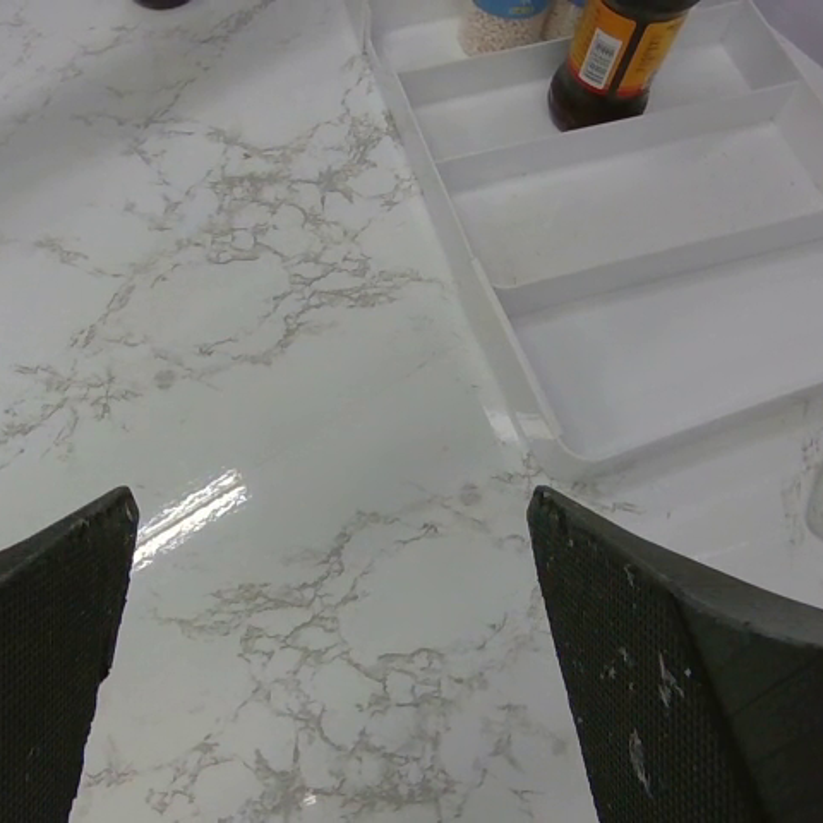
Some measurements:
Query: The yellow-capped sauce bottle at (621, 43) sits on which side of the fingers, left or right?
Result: Going by the photo, right.
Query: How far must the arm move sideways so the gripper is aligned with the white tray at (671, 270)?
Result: Roughly 21.3 centimetres to the right.
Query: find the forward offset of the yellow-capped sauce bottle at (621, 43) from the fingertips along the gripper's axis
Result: About 34.0 centimetres.
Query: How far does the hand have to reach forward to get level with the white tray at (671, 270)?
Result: Something like 25.7 centimetres.
